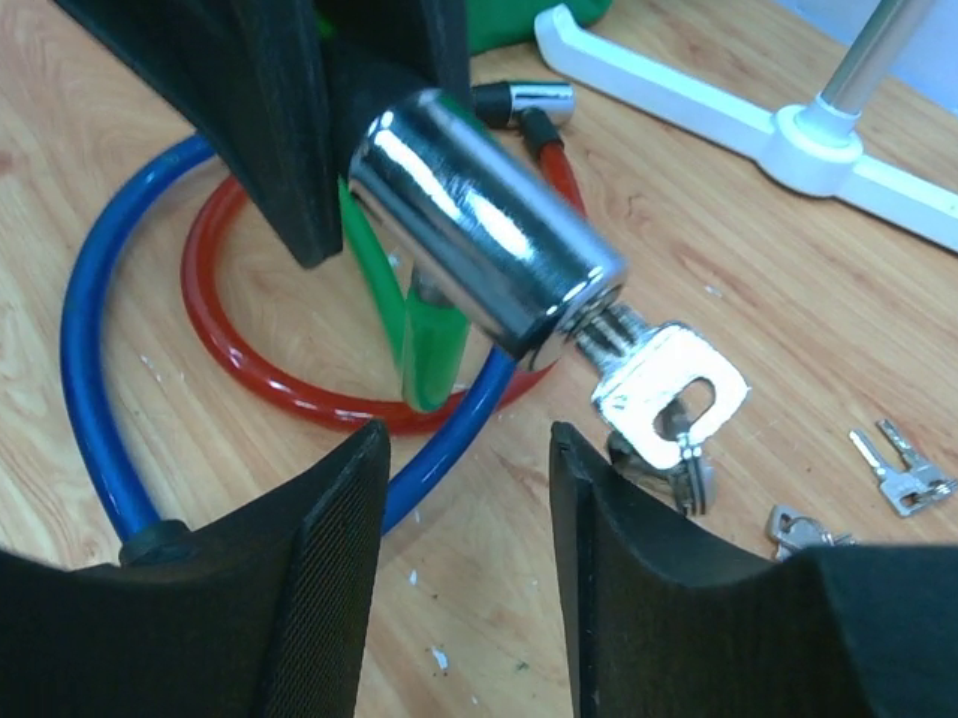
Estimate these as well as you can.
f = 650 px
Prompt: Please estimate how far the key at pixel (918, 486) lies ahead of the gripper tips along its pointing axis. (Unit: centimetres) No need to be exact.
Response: Around 5cm to go.

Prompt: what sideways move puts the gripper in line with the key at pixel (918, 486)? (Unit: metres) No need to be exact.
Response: Approximately 0.19m right.

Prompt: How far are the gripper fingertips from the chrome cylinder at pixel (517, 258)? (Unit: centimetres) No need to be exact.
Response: The chrome cylinder at pixel (517, 258) is 7cm away.

